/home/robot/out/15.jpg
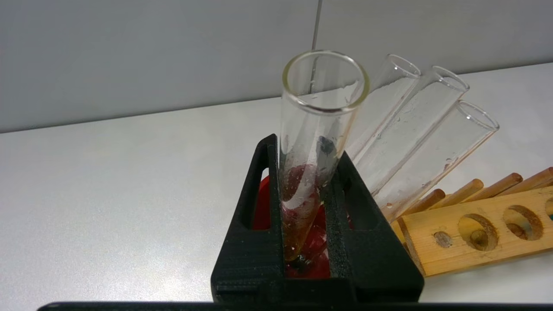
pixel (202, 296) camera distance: 22.3 cm
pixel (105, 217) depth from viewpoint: 25.6 cm
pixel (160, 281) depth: 22.9 cm
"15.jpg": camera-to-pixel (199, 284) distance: 22.8 cm
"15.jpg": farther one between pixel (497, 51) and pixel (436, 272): Pixel (497, 51)
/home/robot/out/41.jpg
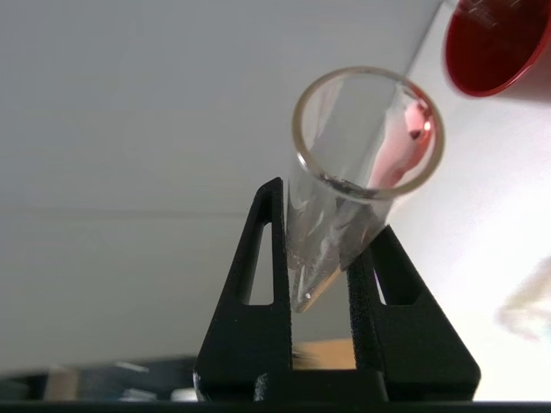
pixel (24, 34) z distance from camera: 34.8 cm
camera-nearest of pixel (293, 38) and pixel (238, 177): Pixel (293, 38)
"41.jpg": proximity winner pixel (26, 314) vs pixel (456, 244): Pixel (456, 244)
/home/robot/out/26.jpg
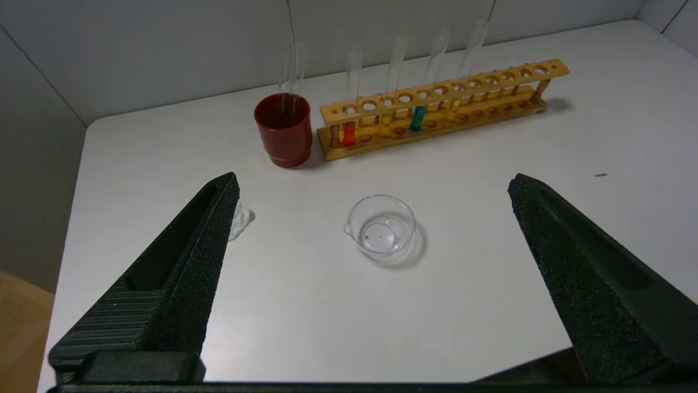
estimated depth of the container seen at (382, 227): 48.9 cm
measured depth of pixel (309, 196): 52.1 cm
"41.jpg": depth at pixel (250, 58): 40.0 cm
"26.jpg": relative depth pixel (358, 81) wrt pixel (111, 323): 59.8 cm
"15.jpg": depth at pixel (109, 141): 30.0 cm
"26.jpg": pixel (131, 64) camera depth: 58.2 cm
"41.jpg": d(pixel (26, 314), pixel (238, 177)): 47.3 cm
